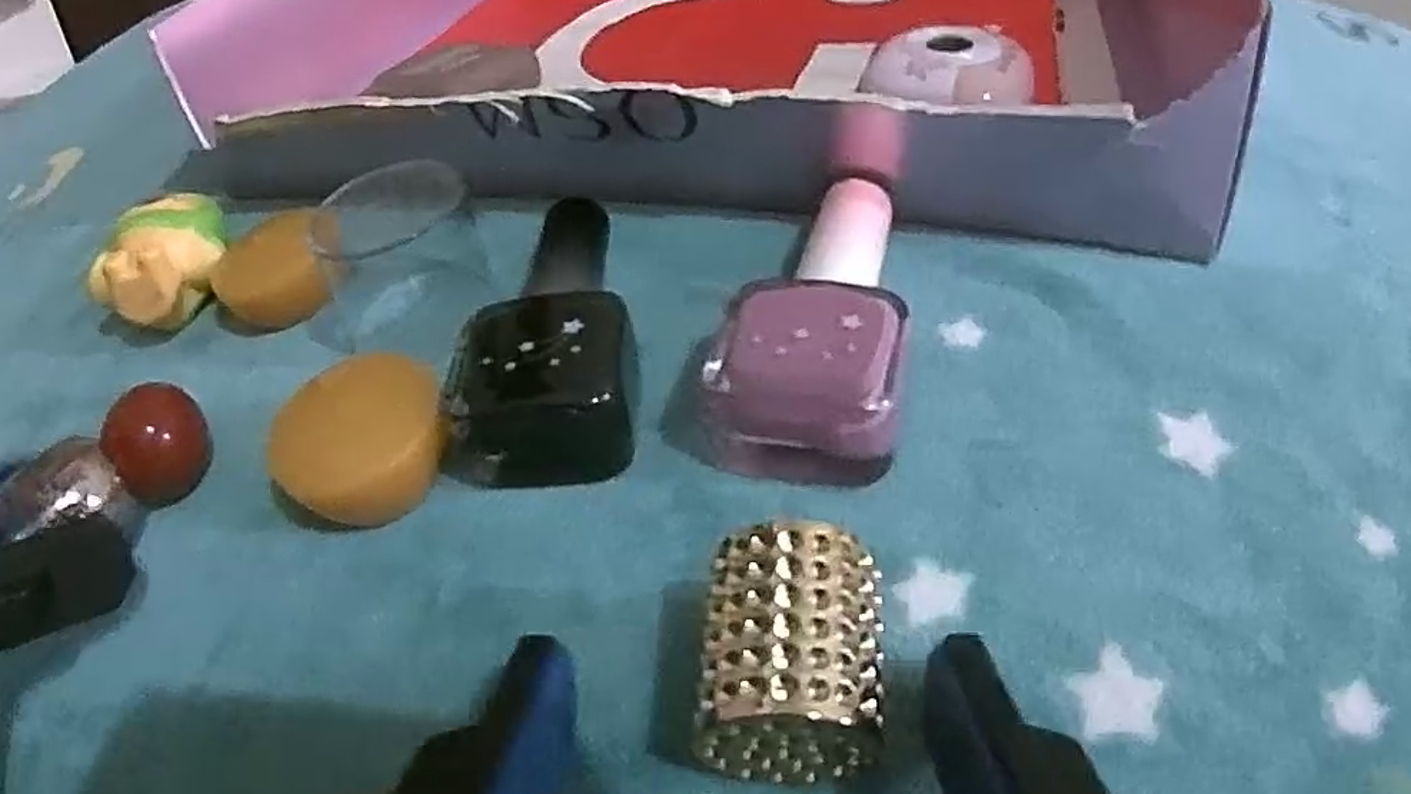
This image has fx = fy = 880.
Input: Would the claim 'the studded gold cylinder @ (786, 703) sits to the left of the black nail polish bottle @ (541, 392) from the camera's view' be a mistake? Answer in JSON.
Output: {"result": "yes"}
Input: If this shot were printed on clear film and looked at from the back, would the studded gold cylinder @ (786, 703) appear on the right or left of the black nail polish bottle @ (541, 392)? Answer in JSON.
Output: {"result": "left"}
